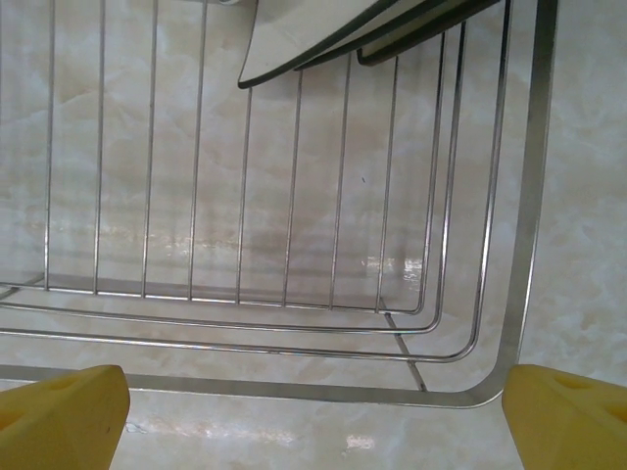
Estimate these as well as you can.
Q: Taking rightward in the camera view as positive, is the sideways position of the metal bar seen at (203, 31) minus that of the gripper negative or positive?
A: negative
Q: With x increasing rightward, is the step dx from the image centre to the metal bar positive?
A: no
